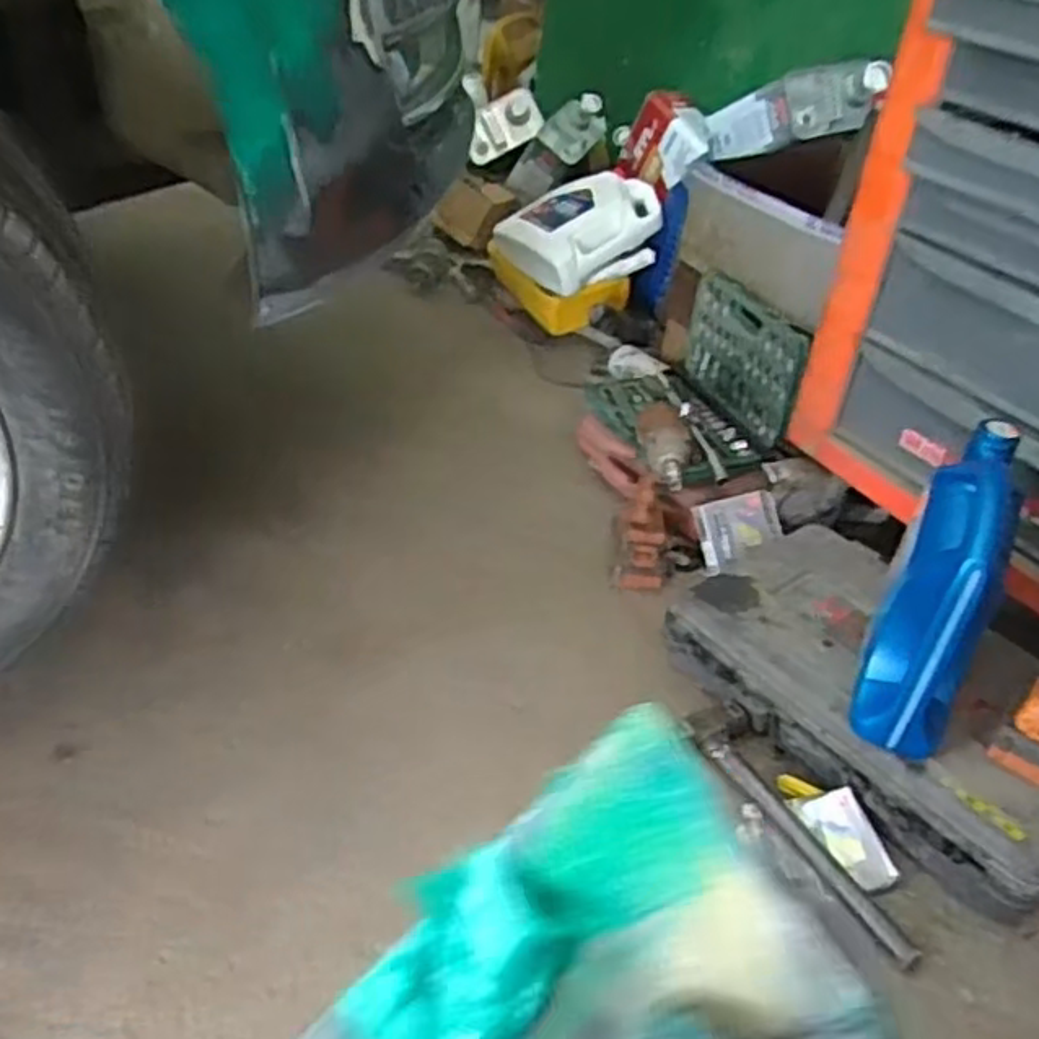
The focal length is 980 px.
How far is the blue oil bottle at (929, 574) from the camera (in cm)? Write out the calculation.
Endpoints: (1011, 425), (880, 749)
Real size ~ 37.6 cm
Size in pixels = sqrt((1011 - 880)**2 + (749 - 425)**2) = 349 px
Depth = focal length * real size / size in pixels = 980 * 37.6 / 349 = 105.6 cm
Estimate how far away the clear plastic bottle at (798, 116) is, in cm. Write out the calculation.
Endpoints: (707, 129), (889, 82)
Real size ~ 29.9 cm
Size in pixels = sqrt((889 - 707)**2 + (129 - 82)**2) = 188 px
Depth = focal length * real size / size in pixels = 980 * 29.9 / 188 = 155.9 cm
